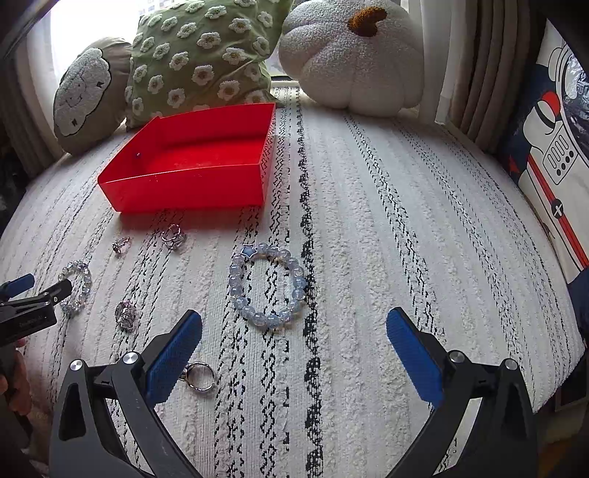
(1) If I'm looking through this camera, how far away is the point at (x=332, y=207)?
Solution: approx. 0.230 meters
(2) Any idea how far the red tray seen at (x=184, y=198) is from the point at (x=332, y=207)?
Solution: approx. 0.155 meters
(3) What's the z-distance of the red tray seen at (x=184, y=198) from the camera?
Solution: approx. 0.213 meters
